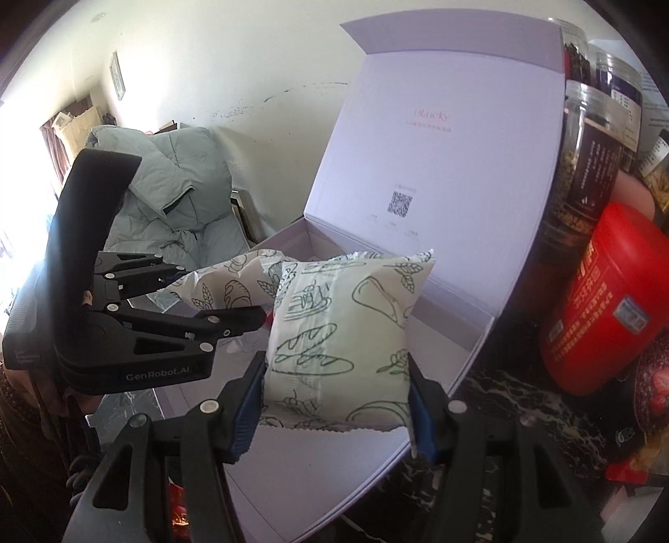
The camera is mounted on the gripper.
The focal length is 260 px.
<question>Which of the spot at pixel (203, 490) or the spot at pixel (537, 280) is the shorter distance from the camera?</question>
<answer>spot at pixel (203, 490)</answer>
<question>How far from the camera would you say the spot at pixel (334, 286) is in m? Number only.</question>
<answer>0.108</answer>
<question>distance camera the spot at pixel (283, 148)
Measure in m. Number only.</question>
<answer>0.529</answer>
<question>Order the spot at pixel (315, 127) and the spot at pixel (522, 158) by distance to the camera: which is closest?</question>
<answer>spot at pixel (522, 158)</answer>
<question>Distance of the spot at pixel (251, 94) from the lens in m? Number only.</question>
<answer>0.462</answer>
